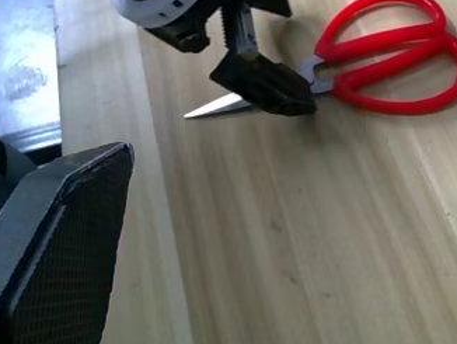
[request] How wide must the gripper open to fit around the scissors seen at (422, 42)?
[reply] About 8.2 cm, judging by the image.
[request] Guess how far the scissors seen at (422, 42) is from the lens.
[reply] Estimated at 33.1 cm.
